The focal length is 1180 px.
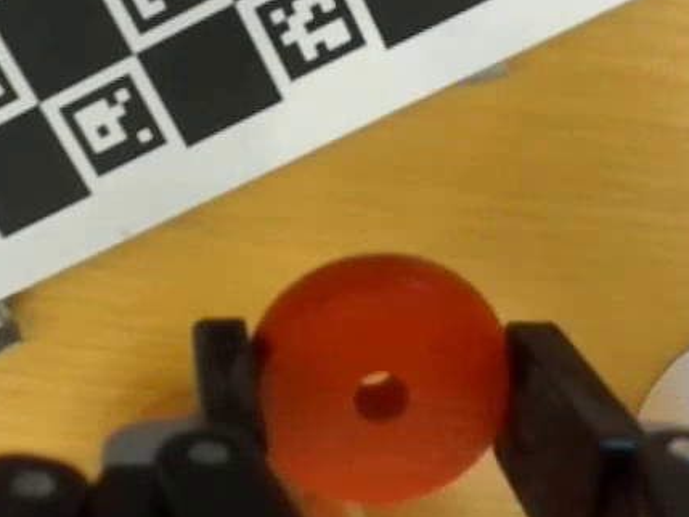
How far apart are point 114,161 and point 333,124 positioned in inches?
1.61

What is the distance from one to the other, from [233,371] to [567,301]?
0.133 m

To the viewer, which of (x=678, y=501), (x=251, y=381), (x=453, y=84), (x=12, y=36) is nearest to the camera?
(x=678, y=501)

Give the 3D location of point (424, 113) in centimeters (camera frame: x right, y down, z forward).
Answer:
(1.5, -2.9, 24.0)

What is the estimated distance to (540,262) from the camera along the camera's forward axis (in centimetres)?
26.0

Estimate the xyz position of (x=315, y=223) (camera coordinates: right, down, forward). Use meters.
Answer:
(-0.006, -0.007, 0.249)

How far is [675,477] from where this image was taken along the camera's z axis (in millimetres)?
128

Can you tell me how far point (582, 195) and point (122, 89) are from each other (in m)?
0.100

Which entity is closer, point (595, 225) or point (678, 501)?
point (678, 501)

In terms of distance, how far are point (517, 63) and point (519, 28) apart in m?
0.026

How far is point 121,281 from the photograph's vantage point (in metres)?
0.249

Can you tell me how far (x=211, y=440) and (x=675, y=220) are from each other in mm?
159

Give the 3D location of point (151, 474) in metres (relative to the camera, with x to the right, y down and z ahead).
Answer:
(-0.021, 0.023, 0.126)

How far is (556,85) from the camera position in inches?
9.51

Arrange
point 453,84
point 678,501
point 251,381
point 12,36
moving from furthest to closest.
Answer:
1. point 453,84
2. point 12,36
3. point 251,381
4. point 678,501

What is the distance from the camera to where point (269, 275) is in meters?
0.253

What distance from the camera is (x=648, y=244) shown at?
26.1 cm

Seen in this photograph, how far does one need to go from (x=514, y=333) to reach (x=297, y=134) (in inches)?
2.62

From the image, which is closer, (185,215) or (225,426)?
(225,426)

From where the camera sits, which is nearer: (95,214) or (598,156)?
(95,214)

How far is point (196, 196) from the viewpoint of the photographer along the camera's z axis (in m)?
0.219

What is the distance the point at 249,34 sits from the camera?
208 mm

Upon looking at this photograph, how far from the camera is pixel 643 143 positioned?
250 millimetres
